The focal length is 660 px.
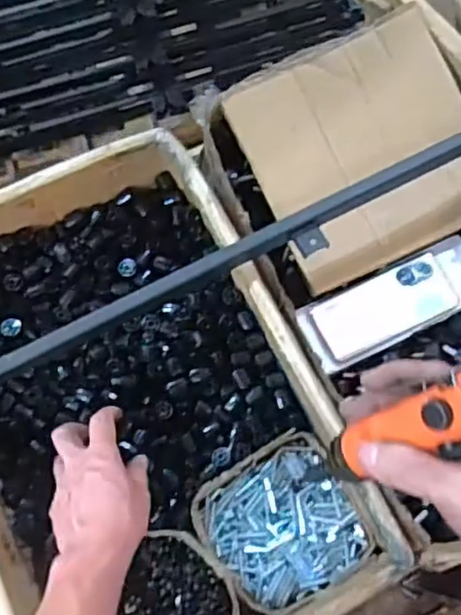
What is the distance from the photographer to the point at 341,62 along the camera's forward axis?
2.596ft

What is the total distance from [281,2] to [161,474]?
4.544 ft

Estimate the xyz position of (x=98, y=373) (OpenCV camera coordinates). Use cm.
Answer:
(-15.0, 7.5, 75.0)

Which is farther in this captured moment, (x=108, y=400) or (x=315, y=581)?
(x=108, y=400)

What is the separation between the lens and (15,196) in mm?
712

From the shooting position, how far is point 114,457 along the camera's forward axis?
24.60 inches

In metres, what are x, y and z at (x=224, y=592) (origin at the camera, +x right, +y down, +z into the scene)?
(-0.007, 0.288, 0.662)

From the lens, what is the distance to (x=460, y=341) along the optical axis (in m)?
0.767

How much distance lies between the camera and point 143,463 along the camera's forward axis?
2.256 ft

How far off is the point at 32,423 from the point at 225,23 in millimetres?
1195

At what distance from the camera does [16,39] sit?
1351 millimetres

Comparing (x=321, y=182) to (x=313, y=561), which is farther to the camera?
(x=321, y=182)

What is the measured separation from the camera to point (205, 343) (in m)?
0.741

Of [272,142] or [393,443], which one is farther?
[272,142]

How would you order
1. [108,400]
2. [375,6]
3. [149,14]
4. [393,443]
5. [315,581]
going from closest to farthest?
[393,443] < [315,581] < [108,400] < [375,6] < [149,14]

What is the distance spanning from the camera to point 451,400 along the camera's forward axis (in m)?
0.398

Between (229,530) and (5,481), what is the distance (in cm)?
24.7

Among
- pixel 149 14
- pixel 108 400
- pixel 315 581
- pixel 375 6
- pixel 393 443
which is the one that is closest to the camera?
pixel 393 443

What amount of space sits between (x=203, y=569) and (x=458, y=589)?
0.317 m

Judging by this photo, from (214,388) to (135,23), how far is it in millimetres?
926

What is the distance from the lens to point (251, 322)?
2.443 feet

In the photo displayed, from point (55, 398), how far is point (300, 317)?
0.972 feet

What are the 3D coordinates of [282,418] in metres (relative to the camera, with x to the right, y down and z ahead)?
(0.057, 0.123, 0.726)
